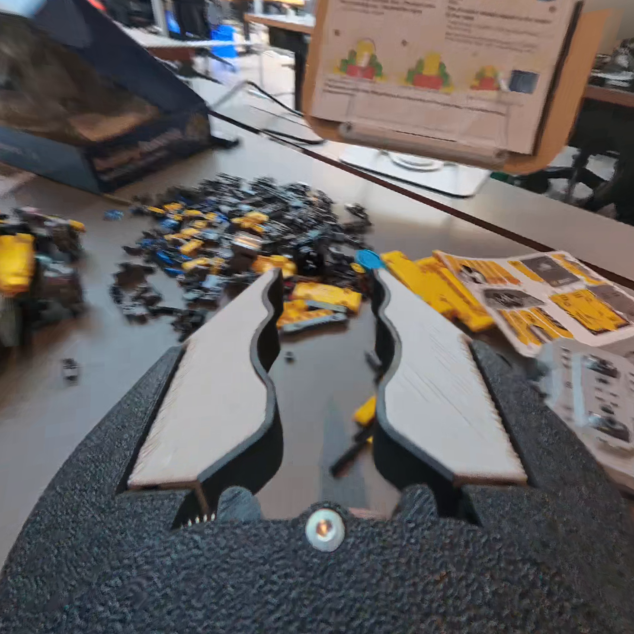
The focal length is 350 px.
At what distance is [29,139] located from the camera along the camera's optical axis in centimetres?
40.7

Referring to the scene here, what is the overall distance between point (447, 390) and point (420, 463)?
21 millimetres

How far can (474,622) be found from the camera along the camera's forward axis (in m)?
0.04

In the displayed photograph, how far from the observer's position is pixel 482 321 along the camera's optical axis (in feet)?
0.92

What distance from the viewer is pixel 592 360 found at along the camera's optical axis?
0.23m

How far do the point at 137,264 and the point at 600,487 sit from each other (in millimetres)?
334

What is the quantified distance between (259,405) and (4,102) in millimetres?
591

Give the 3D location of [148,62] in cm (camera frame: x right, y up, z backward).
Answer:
(-20.4, 31.2, -42.5)

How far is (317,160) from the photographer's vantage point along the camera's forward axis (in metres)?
0.56

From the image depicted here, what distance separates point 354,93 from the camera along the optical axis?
0.44m

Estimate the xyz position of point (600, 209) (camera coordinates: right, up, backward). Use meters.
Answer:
(1.515, 0.576, -1.791)

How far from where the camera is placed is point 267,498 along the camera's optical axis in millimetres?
193

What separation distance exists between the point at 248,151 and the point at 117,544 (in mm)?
600

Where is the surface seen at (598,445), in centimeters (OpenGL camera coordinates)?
(15.5, -7.0, -18.8)

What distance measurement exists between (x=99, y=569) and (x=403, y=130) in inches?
19.52

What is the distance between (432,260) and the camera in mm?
331

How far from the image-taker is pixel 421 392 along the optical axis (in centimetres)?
8.0

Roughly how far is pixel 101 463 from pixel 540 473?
0.08 metres
